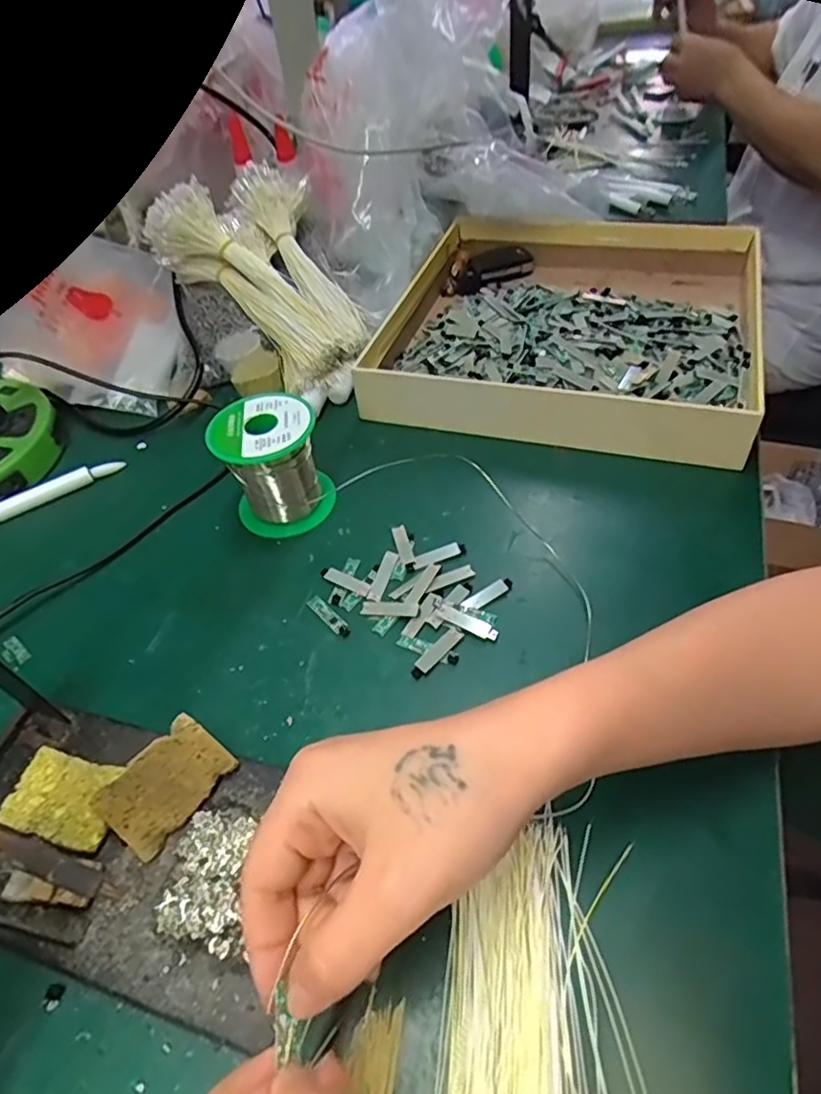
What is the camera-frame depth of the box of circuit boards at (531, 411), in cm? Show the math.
Opposite edges: (360, 355), (765, 406)
Physical span across the view ~ 34.9 cm
Apparent span = sqrt((765 - 360)**2 + (406 - 355)**2) = 408 px
Focal length ~ 610 px
Depth = focal length * physical span / apparent span = 610 * 34.9 / 408 = 52.2 cm
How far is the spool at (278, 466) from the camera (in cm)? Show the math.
Opposite edges: (251, 396), (289, 537)
Physical span across the view ~ 9.9 cm
Apparent span = sqrt((289 - 251)**2 + (537 - 396)**2) = 146 px
Depth = focal length * physical span / apparent span = 610 * 9.9 / 146 = 41.4 cm
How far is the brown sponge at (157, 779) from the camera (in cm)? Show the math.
Opposite edges: (213, 737), (117, 836)
Physical span across the view ~ 6.5 cm
Apparent span = sqrt((213 - 117)**2 + (836 - 737)**2) = 138 px
Depth = focal length * physical span / apparent span = 610 * 6.5 / 138 = 28.7 cm
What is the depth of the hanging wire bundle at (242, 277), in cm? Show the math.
Opposite edges: (157, 197), (323, 384)
Physical span across the view ~ 20.8 cm
Apparent span = sqrt((323 - 157)**2 + (384 - 197)**2) = 250 px
Depth = focal length * physical span / apparent span = 610 * 20.8 / 250 = 50.8 cm
